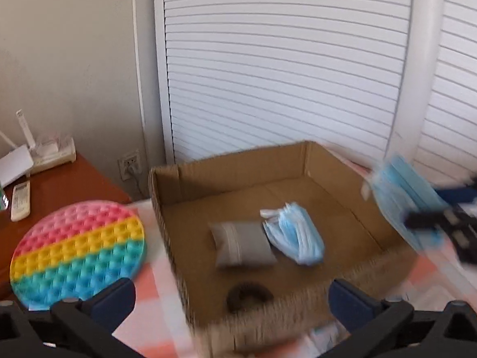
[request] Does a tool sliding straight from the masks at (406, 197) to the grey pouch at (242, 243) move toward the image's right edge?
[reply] no
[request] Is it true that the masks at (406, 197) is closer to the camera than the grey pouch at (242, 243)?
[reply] yes
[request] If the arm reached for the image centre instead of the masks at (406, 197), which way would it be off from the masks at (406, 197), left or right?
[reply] left
